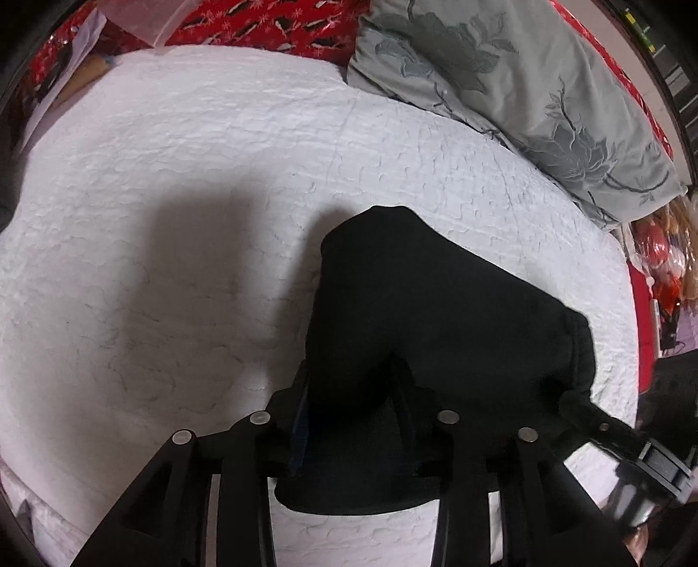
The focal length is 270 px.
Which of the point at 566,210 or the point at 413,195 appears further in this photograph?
the point at 566,210

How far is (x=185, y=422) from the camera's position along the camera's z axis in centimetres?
11.1

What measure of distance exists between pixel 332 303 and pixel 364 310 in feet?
0.050

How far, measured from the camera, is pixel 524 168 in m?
0.287

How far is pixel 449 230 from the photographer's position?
19.2 centimetres

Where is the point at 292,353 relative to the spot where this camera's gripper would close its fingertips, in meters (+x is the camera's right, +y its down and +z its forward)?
(-0.028, -0.005, 0.007)

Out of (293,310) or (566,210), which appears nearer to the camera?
(293,310)

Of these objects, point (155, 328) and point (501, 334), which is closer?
point (155, 328)

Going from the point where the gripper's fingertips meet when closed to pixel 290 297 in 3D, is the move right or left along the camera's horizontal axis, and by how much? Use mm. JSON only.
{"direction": "left", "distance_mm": 31}

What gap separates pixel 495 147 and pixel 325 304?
0.319 metres

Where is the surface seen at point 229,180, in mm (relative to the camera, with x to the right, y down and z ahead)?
(-77, -75, 153)

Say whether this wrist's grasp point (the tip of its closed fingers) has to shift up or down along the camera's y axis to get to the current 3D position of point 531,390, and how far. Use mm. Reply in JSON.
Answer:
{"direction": "down", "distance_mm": 33}

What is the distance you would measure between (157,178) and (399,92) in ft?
0.824

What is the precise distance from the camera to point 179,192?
0.463ft

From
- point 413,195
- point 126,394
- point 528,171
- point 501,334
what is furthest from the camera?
point 528,171

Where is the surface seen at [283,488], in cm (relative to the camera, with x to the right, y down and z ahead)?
(-2.8, 8.3, 9.3)

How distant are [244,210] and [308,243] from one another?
0.146 feet

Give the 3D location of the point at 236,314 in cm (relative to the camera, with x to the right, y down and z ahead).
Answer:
(-5.8, 1.0, 13.4)

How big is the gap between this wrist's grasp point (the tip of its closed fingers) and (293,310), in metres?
0.042

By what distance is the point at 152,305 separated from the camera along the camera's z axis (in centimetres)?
12.1

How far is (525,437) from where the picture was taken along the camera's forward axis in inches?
2.39

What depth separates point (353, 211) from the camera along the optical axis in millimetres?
172

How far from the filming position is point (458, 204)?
8.13 inches

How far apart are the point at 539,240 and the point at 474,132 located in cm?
15.8

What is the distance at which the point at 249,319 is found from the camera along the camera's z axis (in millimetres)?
135

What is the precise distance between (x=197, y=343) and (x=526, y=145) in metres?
0.415

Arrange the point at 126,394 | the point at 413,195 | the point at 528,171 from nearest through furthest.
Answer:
the point at 126,394 → the point at 413,195 → the point at 528,171
